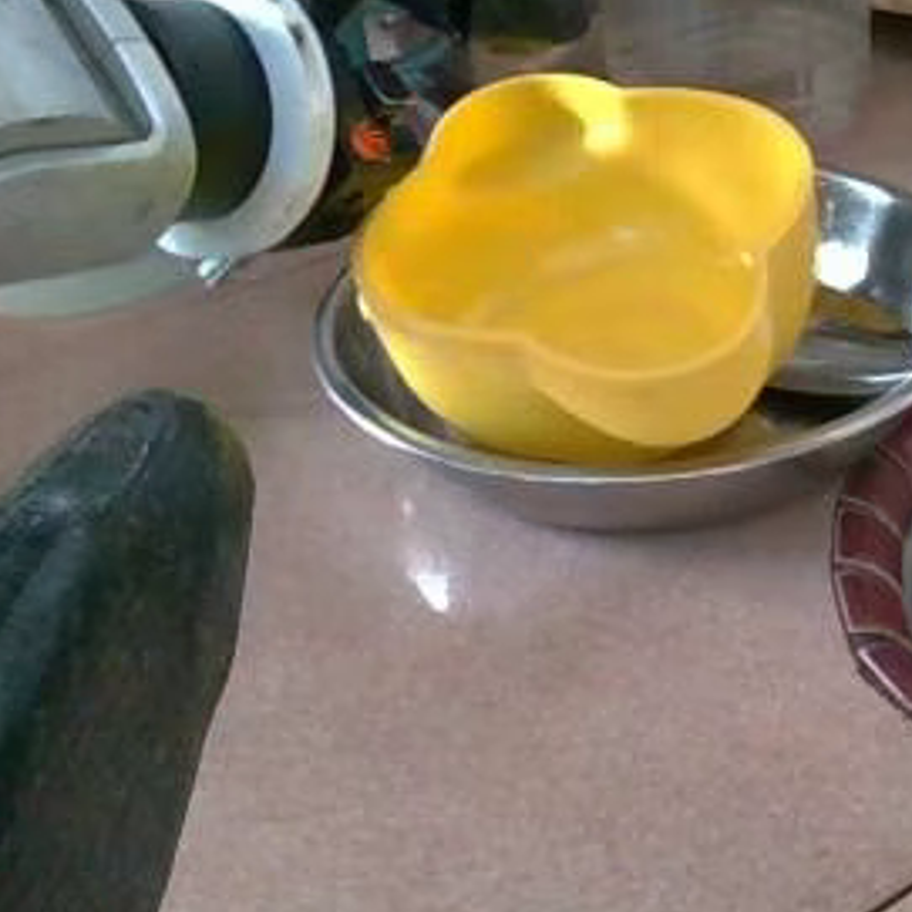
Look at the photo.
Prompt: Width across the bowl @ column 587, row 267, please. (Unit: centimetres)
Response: 10.5cm

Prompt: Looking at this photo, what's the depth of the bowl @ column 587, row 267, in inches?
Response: 13.9in

